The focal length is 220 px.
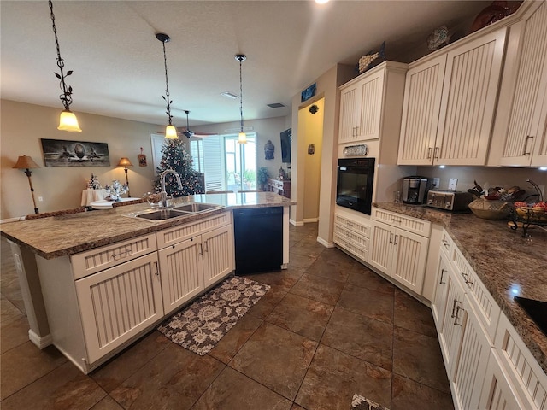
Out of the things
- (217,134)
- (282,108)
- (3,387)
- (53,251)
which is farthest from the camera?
(217,134)

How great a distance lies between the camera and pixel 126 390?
137cm

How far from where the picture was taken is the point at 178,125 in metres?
7.32

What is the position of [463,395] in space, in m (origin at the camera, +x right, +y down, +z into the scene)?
(0.95, 0.95, 1.08)

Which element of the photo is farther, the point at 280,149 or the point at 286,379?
the point at 280,149

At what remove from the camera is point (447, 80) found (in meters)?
2.03

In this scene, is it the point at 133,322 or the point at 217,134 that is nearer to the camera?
the point at 133,322

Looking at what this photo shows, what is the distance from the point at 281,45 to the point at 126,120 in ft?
18.9

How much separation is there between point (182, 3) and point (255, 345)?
287cm

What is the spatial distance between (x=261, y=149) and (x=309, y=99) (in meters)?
2.79

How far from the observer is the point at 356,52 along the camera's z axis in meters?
2.71

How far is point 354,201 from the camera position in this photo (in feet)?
9.66

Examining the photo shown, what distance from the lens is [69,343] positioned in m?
1.53

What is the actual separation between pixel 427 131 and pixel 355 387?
235 cm

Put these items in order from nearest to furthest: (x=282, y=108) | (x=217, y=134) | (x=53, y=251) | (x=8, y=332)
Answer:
1. (x=53, y=251)
2. (x=8, y=332)
3. (x=282, y=108)
4. (x=217, y=134)

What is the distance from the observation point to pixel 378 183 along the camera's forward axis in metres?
2.60

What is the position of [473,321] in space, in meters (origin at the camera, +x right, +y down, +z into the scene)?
(0.95, 0.55, 1.04)

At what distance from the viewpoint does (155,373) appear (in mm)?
1478

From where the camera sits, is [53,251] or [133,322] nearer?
[53,251]

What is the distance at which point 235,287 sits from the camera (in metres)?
2.47

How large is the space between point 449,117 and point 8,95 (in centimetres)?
697

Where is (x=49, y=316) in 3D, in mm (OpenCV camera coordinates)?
(-1706, 848, 1658)

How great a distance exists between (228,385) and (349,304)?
1311 mm
